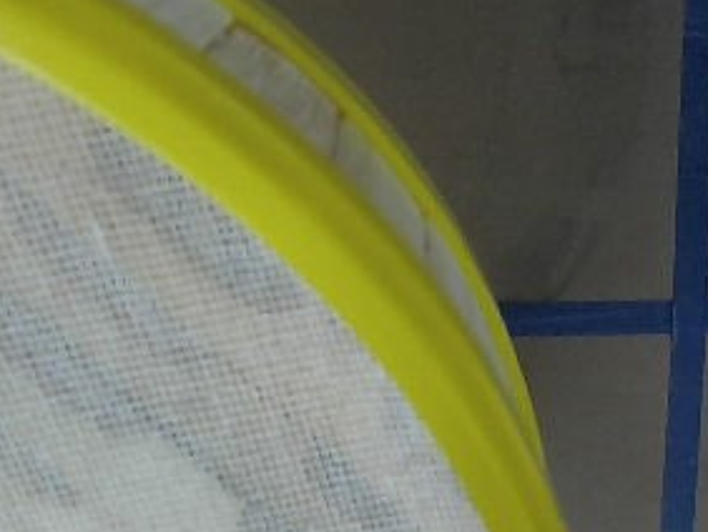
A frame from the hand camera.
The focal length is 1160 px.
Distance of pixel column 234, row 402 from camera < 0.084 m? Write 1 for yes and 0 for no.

0

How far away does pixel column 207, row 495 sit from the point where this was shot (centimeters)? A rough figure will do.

Looks like 17 cm.

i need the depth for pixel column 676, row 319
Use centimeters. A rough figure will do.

Maybe 32 cm.

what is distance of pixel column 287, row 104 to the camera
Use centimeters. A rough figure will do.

That's 11 cm.

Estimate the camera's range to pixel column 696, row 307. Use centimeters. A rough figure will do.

Close to 32 cm.

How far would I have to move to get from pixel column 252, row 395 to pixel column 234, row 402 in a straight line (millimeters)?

Best guess: 4 mm.

